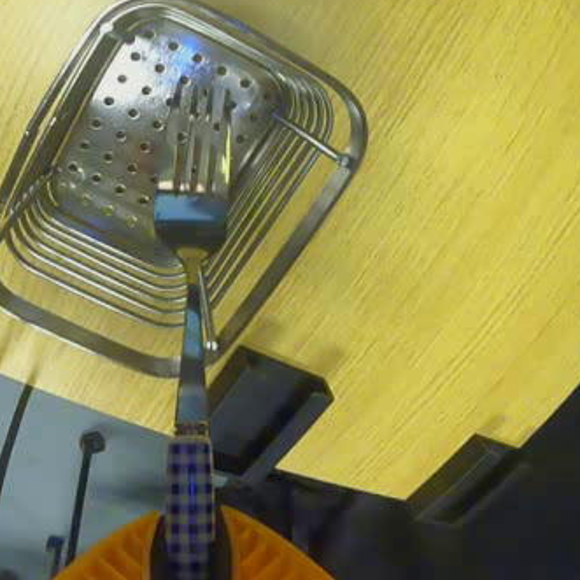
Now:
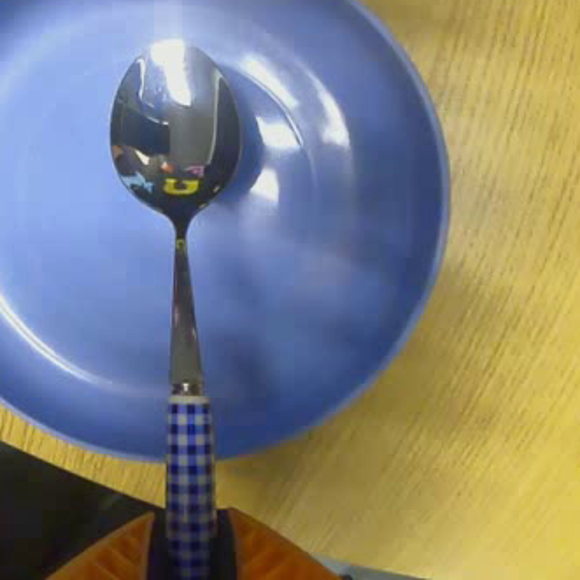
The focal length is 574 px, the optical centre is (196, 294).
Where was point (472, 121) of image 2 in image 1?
out of view
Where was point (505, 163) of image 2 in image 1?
out of view
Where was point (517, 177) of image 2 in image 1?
out of view
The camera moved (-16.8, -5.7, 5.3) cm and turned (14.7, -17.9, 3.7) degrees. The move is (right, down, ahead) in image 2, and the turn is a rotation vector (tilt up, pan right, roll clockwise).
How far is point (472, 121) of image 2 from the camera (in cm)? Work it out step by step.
Same point in image 1: out of view, so can't triangulate
Depth ≈ 18.6 cm
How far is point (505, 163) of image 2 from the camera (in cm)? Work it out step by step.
Same point in image 1: out of view, so can't triangulate
Depth ≈ 18.7 cm
